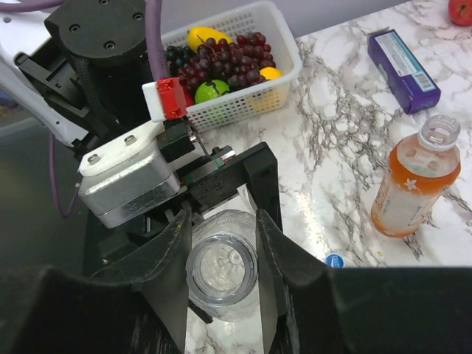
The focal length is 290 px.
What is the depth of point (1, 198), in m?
0.670
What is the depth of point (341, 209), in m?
0.457
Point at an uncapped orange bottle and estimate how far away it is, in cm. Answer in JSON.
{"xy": [412, 184], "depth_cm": 28.5}
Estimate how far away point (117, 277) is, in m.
0.069
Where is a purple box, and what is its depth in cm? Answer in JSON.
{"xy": [402, 63], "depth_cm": 52.0}
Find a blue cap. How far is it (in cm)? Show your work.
Position in the image: (334, 259)
Endpoints: (326, 256), (343, 264)
Apparent span = √((343 − 326)² + (264 − 256)²) = 19 px
True span ≈ 2.5 cm
Depth = focal length × true span ÷ apparent span = 290 × 2.5 ÷ 19 = 38.2 cm
